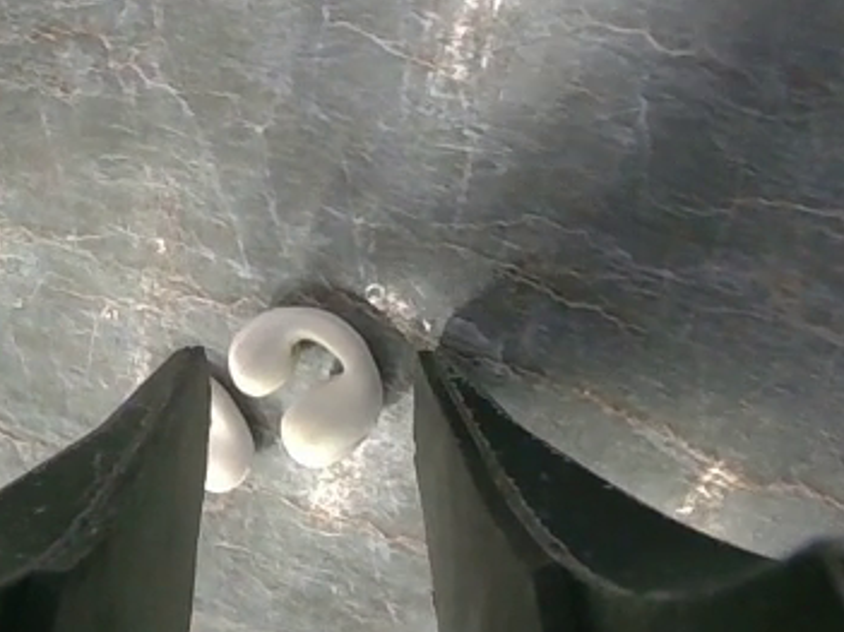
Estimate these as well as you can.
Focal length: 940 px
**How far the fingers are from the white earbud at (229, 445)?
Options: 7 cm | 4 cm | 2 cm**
4 cm

